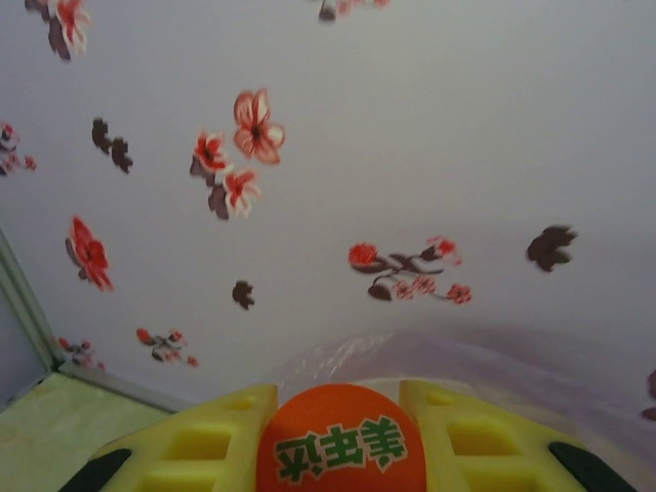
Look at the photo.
farthest of pixel [82, 57] and the orange-capped plastic bottle @ [340, 451] ... pixel [82, 57]
